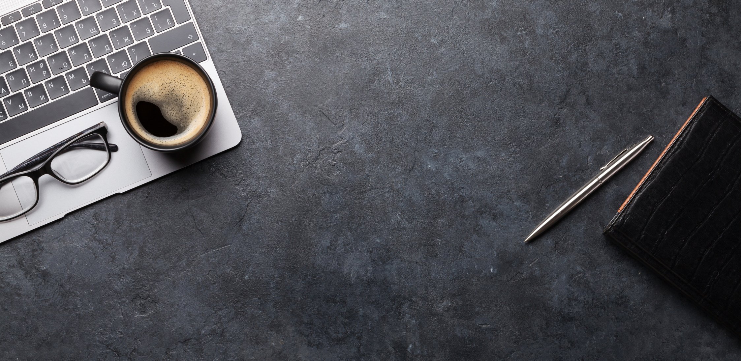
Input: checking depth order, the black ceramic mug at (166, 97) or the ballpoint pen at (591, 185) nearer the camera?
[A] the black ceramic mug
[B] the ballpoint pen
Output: [A]
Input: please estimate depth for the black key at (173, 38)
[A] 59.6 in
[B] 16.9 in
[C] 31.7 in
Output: [B]
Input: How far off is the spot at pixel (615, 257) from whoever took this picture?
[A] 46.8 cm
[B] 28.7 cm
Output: [A]
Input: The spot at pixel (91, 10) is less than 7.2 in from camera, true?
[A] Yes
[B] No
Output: [B]
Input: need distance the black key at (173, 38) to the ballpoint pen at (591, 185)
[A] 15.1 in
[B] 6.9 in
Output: [A]
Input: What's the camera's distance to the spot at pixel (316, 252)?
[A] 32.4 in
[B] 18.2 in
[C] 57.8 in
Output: [B]
